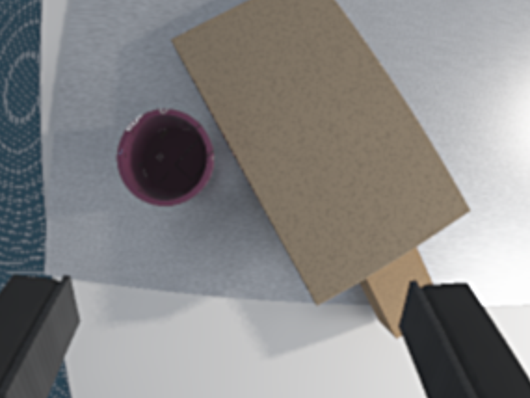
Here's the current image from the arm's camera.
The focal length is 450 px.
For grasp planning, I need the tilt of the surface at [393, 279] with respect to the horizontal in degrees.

0°

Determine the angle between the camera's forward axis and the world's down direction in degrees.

5°

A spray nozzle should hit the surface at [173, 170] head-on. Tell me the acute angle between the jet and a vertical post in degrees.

0°

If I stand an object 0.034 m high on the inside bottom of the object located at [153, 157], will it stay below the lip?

yep

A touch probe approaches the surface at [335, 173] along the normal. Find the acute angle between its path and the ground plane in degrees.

78°

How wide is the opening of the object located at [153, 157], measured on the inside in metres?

0.051 m

